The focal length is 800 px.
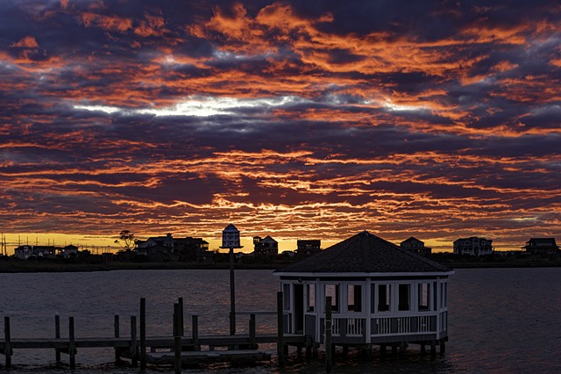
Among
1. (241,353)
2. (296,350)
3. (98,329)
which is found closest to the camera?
(241,353)

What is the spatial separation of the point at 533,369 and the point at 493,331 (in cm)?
2076

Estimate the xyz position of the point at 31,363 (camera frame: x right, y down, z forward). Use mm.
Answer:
(-12563, 8854, 40312)

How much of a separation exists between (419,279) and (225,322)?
3297 cm

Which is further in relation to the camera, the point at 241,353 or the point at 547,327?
the point at 547,327

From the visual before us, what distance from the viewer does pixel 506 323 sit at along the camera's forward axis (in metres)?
69.1

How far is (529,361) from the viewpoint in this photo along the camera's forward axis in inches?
1736

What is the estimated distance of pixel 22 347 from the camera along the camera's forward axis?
3553 centimetres

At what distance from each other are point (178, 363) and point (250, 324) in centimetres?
689

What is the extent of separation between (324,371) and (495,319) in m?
42.8

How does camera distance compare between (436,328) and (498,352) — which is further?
(498,352)

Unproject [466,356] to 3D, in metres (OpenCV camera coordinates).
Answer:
(10.37, 9.39, 44.53)

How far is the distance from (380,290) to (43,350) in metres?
19.6

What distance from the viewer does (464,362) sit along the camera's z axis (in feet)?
137

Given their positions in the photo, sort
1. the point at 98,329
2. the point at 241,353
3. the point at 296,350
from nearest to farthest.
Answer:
the point at 241,353 → the point at 296,350 → the point at 98,329

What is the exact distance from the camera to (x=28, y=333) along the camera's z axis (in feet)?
191

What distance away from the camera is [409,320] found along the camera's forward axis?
35125 millimetres

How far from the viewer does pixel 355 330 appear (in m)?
34.5

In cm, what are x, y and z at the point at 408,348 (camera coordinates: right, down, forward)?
(705, 883, 4394)

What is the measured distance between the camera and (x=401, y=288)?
38.6 meters

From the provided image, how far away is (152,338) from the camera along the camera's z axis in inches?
1423

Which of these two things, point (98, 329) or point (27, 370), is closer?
point (27, 370)

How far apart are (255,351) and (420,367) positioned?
801cm
